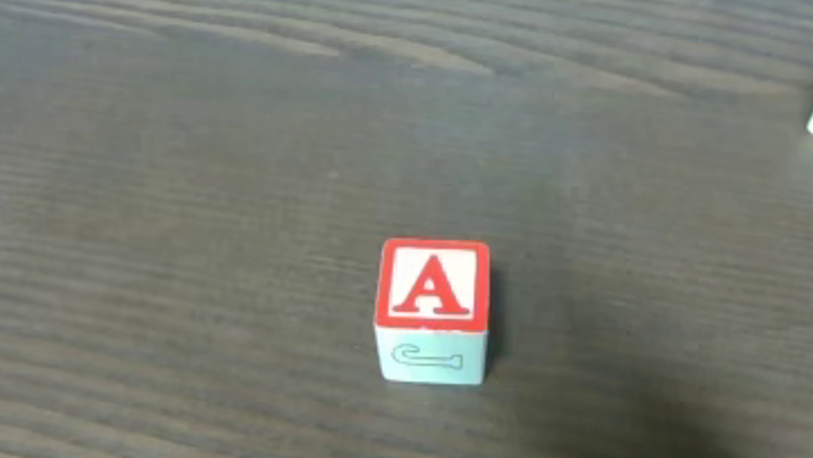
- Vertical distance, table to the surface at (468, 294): 1.3 inches.
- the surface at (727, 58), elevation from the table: 0.0 inches.
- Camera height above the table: 7.7 inches.
